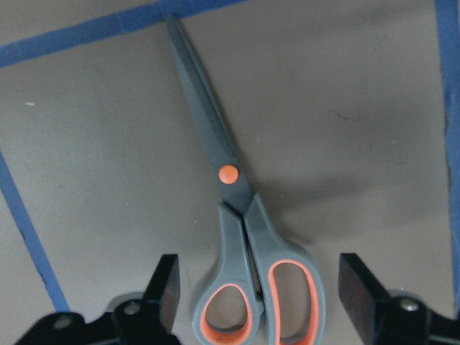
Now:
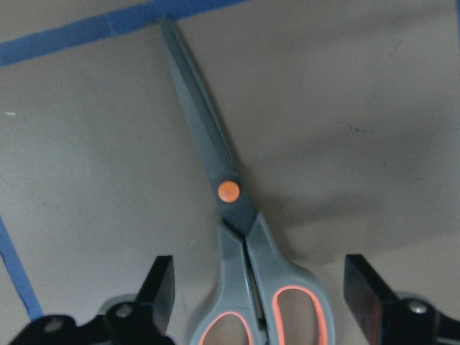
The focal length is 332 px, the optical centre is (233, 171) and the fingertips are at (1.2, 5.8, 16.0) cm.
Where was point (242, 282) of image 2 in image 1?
[241, 257]
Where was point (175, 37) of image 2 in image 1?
[179, 34]
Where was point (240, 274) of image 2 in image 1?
[239, 249]
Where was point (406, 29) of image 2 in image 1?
[389, 25]
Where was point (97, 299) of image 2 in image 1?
[109, 274]
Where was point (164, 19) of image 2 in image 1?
[170, 18]
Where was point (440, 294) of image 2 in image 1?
[423, 268]
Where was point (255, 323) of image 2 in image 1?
[253, 295]
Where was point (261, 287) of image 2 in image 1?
[258, 261]
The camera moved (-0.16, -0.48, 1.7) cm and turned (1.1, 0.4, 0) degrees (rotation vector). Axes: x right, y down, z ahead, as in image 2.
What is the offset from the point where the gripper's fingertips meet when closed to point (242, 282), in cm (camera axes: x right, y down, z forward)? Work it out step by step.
In image 1: (241, 257)
Lens distortion: small
Corrected for the turn = (241, 257) rotated by (-1.1, -0.4, 0) degrees = (239, 264)
Shift in y = 264 − 282 = -18 px
Pixels from centre = 264 − 171 = 93 px
Depth = (focal length × move down − pixels from centre × move ahead) ÷ shift = (332 × (-0.48) − 93 × 1.7) ÷ (-18) = (-159.36 − 158.1) ÷ (-18) = -317.46 ÷ (-18) = 17.6 cm
Right of the camera = (x − centre x) × depth ÷ focal length = (242 − 233) × 17.6 ÷ 332 = 0.5 cm
Down from the camera = (y − centre y) × depth ÷ focal length = (282 − 171) × 17.6 ÷ 332 = 5.9 cm
From the fingertips = (right, down, depth) − fingertips = (0.5, 5.9, 17.6) − (1.2, 5.8, 16.0) = (-0.7, 0.1, 1.6) cm
Between the fingers? no
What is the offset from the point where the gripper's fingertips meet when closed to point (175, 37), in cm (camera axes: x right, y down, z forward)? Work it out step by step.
In image 1: (179, 34)
Lens distortion: small
Corrected for the turn = (179, 34) rotated by (-1.1, -0.4, 0) degrees = (177, 41)
Shift in y = 41 − 37 = 4 px, too small to triangulate
Depth by eye ≈ 15.3 cm
Right of the camera = (x − centre x) × depth ÷ focal length = (175 − 233) × 15.3 ÷ 332 = -2.7 cm
Down from the camera = (y − centre y) × depth ÷ focal length = (37 − 171) × 15.3 ÷ 332 = -6.2 cm
From the fingertips = (right, down, depth) − fingertips = (-2.7, -6.2, 15.3) − (1.2, 5.8, 16.0) = (-3.9, -12.0, -0.7) cm
Between the fingers? no
